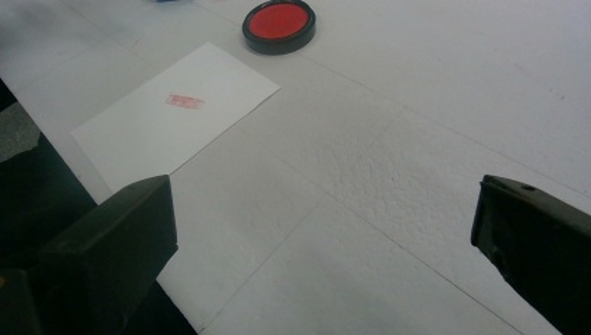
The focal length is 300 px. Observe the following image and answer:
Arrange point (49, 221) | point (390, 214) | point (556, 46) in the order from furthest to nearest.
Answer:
point (556, 46), point (49, 221), point (390, 214)

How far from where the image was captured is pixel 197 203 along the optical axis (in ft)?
0.67

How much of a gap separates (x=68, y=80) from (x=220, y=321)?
27.7cm

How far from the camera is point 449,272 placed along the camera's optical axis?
0.16 metres

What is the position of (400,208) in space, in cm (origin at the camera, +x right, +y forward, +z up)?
(6.4, 18.4, -2.5)

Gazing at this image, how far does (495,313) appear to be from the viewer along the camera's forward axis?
14.9cm

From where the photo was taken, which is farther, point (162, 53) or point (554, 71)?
point (162, 53)

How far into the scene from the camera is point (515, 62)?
23.5cm

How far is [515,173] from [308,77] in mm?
163

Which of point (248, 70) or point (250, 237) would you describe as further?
point (248, 70)

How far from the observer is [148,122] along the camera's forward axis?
249 mm

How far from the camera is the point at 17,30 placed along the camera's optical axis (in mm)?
351

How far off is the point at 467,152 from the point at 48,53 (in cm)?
41.0

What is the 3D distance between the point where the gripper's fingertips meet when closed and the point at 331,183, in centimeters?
8.8

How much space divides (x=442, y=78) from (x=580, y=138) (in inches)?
3.74

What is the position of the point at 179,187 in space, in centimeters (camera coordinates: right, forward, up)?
(-8.1, 21.1, -1.5)

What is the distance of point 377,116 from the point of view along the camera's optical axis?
22.3 centimetres

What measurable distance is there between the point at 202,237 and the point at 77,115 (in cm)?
17.7

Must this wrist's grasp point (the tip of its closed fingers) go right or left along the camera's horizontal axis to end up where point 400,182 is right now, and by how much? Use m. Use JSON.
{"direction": "right", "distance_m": 0.059}

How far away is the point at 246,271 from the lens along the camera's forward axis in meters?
0.17

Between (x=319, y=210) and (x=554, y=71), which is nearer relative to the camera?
(x=319, y=210)

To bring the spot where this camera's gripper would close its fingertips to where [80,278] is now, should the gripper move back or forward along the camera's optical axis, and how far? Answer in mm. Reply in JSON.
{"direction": "back", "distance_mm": 56}

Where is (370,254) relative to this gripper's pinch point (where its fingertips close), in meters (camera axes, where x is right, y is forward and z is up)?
(0.034, 0.060, -0.043)

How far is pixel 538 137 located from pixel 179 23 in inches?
13.30

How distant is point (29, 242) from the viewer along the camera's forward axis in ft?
0.65

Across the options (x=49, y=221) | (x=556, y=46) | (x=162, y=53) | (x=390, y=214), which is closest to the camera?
(x=390, y=214)

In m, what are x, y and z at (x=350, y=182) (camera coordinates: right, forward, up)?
(0.036, 0.198, -0.010)
